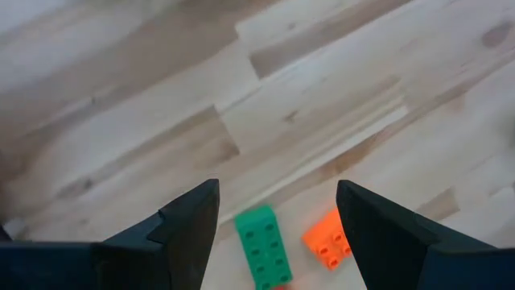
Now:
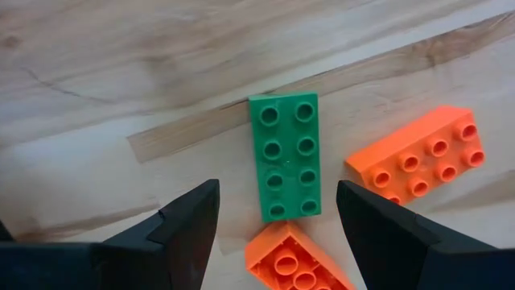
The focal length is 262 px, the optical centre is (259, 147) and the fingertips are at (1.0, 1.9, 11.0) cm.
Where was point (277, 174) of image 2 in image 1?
[261, 265]
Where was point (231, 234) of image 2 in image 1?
out of view
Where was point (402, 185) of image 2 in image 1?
[338, 250]
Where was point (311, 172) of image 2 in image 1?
[280, 259]
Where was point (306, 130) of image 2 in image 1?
[272, 237]
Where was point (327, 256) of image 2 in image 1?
out of view
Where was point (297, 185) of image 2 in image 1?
[274, 268]
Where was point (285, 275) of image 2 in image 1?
out of view
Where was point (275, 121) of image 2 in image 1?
[253, 237]
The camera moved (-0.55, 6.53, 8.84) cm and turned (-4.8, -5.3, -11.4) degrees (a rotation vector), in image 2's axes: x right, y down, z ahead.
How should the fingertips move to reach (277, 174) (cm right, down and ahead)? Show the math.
In image 1: (261, 265)
Lens distortion: small
With the camera's turn undone = (261, 265) rotated by (4.8, 5.3, 11.4) degrees = (264, 240)
Parallax in y = 240 - 174 = 66 px
Pixels from centre = 240 - 147 = 93 px
Depth = (focal length * move down - pixels from centre * move ahead) / parallax = (262 * 6.53 - 93 * 8.84) / 66 = (1710.86 - 822.12) / 66 = 888.74 / 66 = 13.5 cm
Right of the camera = (x - centre x) * depth / focal length = (277 - 259) * 13.5 / 262 = 0.9 cm
Down from the camera = (y - centre y) * depth / focal length = (174 - 147) * 13.5 / 262 = 1.4 cm
From the fingertips = (right, down, depth) - fingertips = (0.9, 1.4, 13.5) - (1.0, 1.9, 11.0) = (-0.1, -0.5, 2.5) cm
Would the fingertips close on that exact spot? no
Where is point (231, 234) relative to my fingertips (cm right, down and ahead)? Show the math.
In image 1: out of view, so can't triangulate
Depth by eye ~ 16.9 cm
Right of the camera = (x - centre x) * depth / focal length = (231 - 259) * 16.9 / 262 = -1.8 cm
Down from the camera = (y - centre y) * depth / focal length = (234 - 147) * 16.9 / 262 = 5.6 cm
From the fingertips = (right, down, depth) - fingertips = (-1.8, 5.6, 16.9) - (1.0, 1.9, 11.0) = (-2.8, 3.7, 5.9) cm
Would the fingertips close on that exact spot? no
